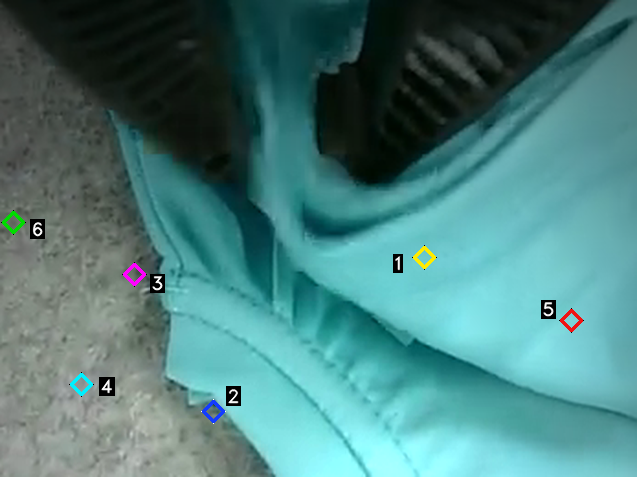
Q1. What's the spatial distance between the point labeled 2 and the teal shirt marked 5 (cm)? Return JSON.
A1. {"result_cm": 7.8}

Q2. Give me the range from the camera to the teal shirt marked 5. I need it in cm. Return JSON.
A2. {"result_cm": 13.8}

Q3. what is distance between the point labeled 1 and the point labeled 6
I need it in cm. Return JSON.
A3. {"result_cm": 10.0}

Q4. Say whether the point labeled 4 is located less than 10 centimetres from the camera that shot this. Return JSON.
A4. {"result": false}

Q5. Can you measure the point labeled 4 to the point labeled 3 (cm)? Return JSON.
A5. {"result_cm": 2.7}

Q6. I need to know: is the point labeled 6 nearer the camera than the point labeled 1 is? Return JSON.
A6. {"result": false}

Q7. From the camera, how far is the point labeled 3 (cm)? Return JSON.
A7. {"result_cm": 18.2}

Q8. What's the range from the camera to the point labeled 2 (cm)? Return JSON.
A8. {"result_cm": 17.6}

